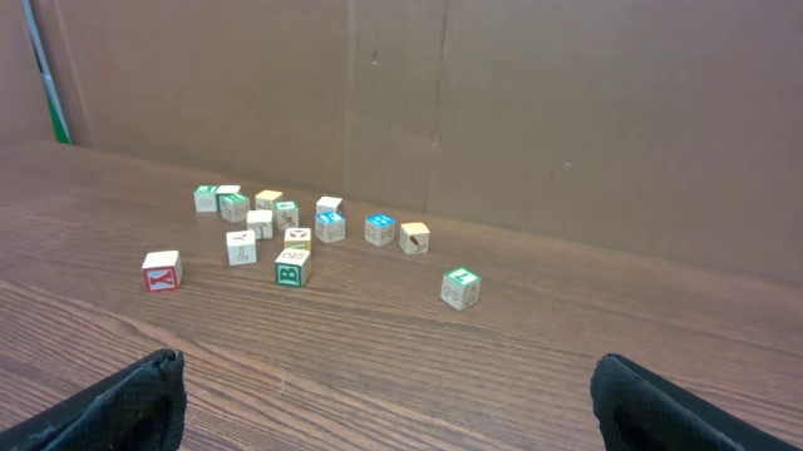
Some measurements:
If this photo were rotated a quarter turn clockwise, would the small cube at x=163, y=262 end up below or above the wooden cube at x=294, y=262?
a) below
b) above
b
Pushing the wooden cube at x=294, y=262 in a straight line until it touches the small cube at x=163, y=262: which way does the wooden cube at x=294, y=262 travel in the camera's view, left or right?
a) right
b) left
b
